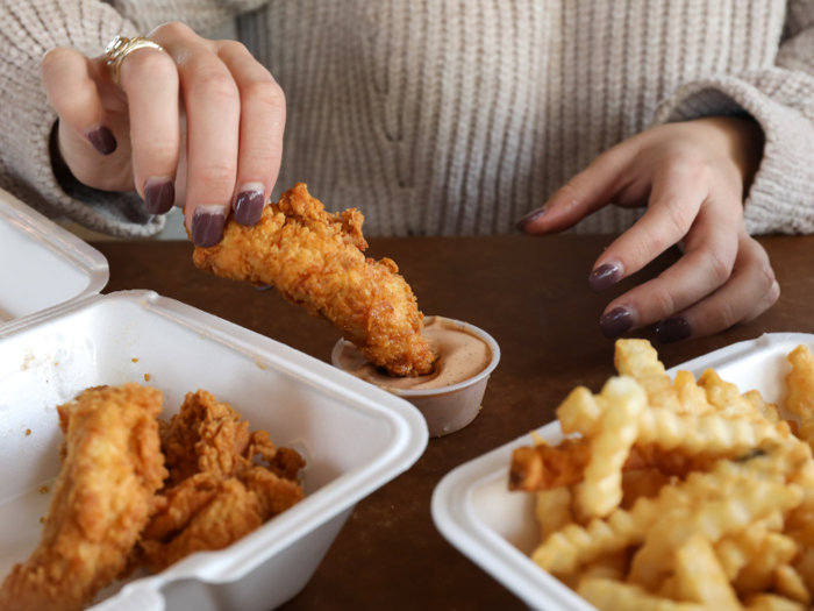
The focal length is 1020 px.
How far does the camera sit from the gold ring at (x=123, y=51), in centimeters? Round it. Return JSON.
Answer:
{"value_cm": 45}
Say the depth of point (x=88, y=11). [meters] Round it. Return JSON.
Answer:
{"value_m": 0.60}
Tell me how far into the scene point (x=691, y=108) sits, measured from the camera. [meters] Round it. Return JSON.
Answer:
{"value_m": 0.60}
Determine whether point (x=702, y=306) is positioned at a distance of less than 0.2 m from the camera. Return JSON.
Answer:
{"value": false}
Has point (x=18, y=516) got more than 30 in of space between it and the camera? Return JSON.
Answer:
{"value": false}
